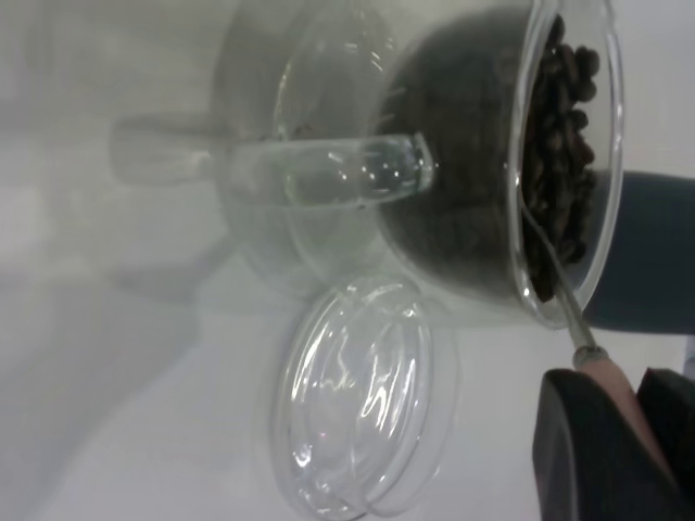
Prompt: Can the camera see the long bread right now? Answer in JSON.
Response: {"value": false}

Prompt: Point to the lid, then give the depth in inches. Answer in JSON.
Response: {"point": [365, 408], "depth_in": 10.1}

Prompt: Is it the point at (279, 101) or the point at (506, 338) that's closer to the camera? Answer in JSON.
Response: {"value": "point at (279, 101)"}

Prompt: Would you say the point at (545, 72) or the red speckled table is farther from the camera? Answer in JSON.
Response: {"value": null}

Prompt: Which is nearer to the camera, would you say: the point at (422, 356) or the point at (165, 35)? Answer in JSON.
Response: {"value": "point at (165, 35)"}

